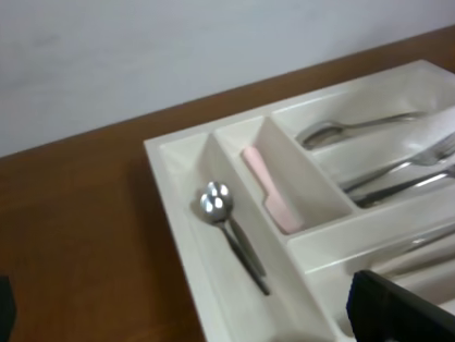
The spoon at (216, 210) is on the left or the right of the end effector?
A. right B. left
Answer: A.
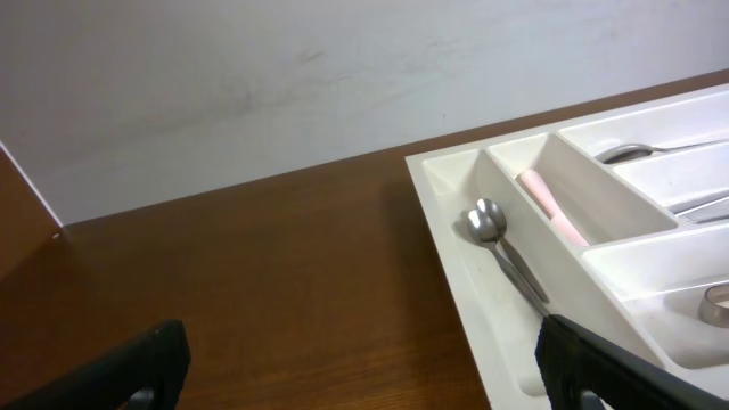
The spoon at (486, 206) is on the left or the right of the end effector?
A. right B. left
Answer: A.
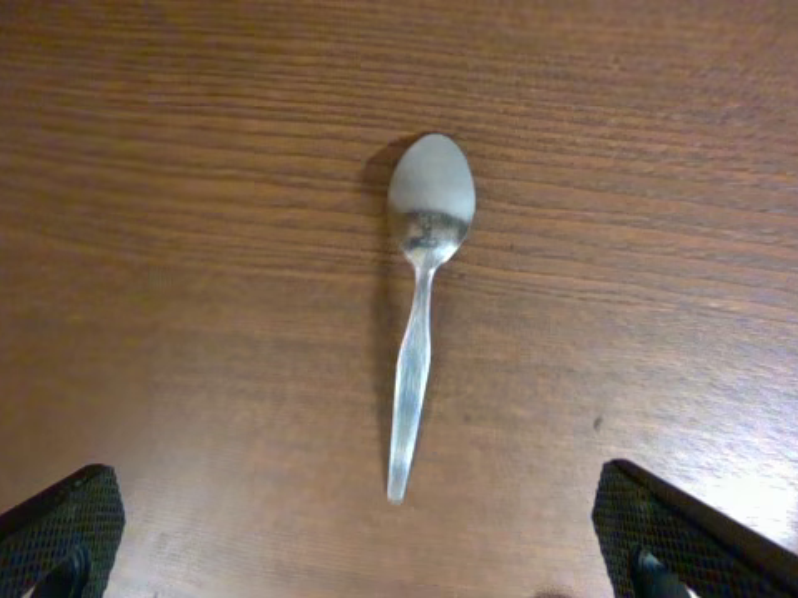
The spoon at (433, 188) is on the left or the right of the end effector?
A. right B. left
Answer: A.
